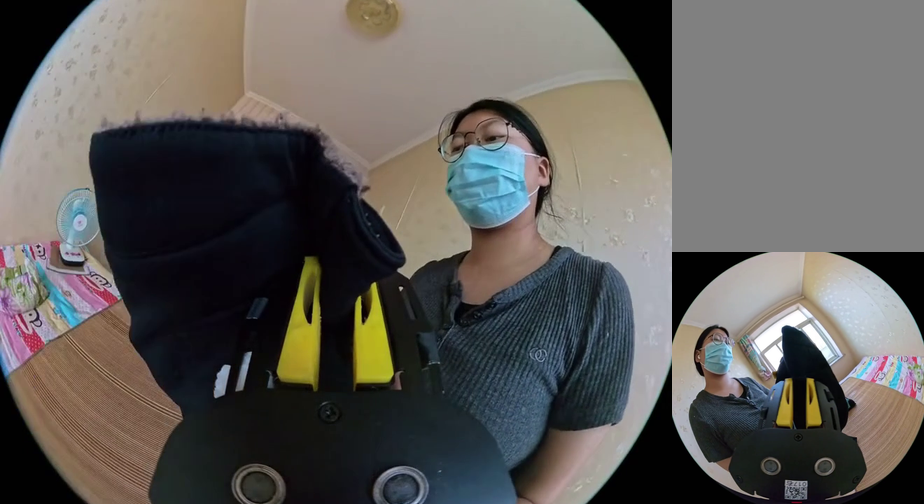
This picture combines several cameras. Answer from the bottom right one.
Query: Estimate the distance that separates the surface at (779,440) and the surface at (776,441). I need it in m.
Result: 0.002
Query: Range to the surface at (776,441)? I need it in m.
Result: 0.041
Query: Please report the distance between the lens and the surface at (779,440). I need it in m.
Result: 0.042
